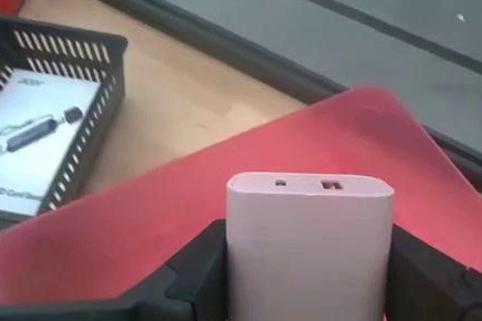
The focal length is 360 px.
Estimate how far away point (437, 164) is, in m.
0.218
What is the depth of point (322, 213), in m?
0.083
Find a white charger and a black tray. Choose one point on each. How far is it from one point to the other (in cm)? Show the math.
White charger: at (308, 220), depth: about 8.4 cm
Black tray: at (9, 43), depth: about 27.5 cm
Offset across the image: about 24.1 cm
Depth offset = 27.5 - 8.4 = 19.1 cm
Distance = sqrt(offset across the image^2 + depth offset^2) = sqrt(24.1^2 + 19.1^2) = 30.8 cm
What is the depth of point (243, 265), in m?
0.087
